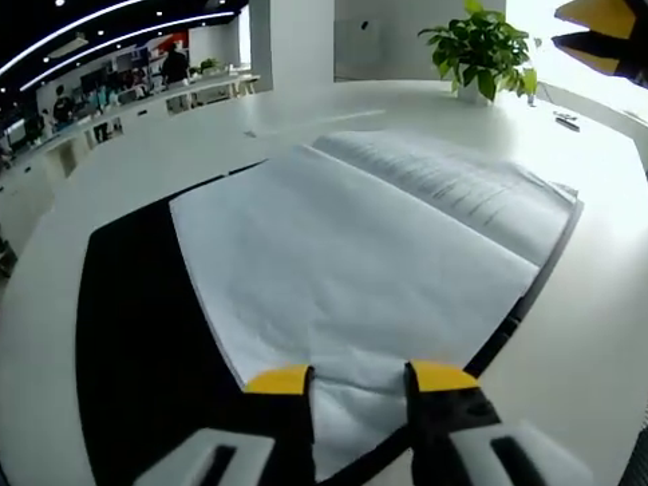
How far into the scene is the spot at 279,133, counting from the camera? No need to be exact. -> approximately 0.45 meters
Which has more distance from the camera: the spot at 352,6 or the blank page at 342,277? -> the spot at 352,6
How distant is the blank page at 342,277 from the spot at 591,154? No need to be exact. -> approximately 0.67 meters
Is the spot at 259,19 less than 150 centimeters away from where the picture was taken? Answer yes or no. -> no
